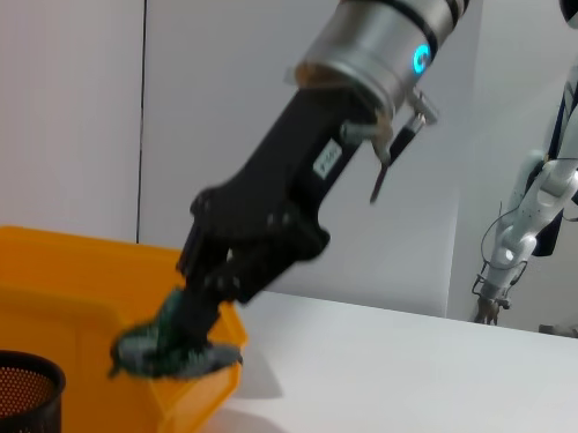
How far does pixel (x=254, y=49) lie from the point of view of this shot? 84.5 centimeters.
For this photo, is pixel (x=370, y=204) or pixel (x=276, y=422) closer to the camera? Pixel (x=276, y=422).
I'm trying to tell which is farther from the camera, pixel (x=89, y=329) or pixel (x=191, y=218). Pixel (x=191, y=218).
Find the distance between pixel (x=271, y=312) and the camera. 78.1 centimeters.
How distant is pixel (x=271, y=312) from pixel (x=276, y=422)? 26.0 centimeters.
